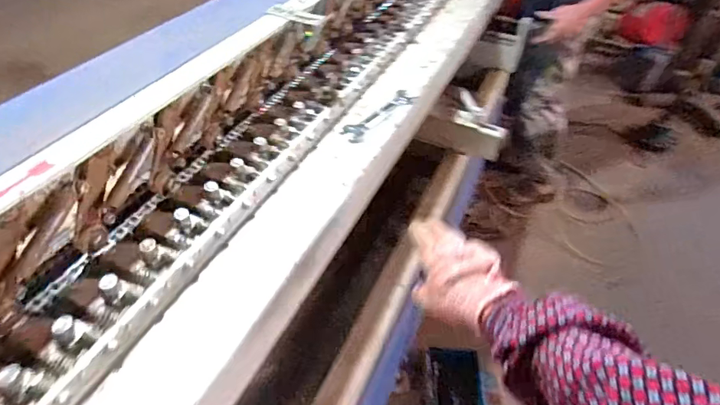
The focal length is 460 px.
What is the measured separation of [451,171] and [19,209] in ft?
2.802

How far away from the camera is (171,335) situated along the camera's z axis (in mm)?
500

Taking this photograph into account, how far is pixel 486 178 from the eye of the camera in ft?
5.866

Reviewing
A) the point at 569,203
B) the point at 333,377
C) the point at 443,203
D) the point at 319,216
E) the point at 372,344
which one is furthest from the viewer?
the point at 569,203

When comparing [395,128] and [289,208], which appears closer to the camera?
[289,208]

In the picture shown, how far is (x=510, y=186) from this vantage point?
1794 millimetres

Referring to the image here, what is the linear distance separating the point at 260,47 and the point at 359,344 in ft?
1.646

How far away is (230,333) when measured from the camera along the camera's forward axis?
1.657 feet

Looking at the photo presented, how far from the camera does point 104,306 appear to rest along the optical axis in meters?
0.497

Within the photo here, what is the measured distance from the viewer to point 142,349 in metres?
0.487

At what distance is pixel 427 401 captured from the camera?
1230 millimetres

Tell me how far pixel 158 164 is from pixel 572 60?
1414 millimetres

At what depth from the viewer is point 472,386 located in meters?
1.273

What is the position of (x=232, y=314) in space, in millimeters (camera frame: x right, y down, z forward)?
(-145, 126, 522)

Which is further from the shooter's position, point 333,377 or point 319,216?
point 333,377

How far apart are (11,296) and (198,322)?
0.187m

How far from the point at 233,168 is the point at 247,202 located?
0.068m

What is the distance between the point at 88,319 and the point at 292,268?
0.229 metres

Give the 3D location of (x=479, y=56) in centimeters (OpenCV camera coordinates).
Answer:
(36.2, -44.3, 140.7)

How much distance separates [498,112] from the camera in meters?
1.453

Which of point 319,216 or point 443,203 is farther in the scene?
point 443,203

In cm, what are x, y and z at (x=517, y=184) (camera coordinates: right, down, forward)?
(59.9, -7.0, 179.1)

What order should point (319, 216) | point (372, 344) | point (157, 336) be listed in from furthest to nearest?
point (372, 344)
point (319, 216)
point (157, 336)
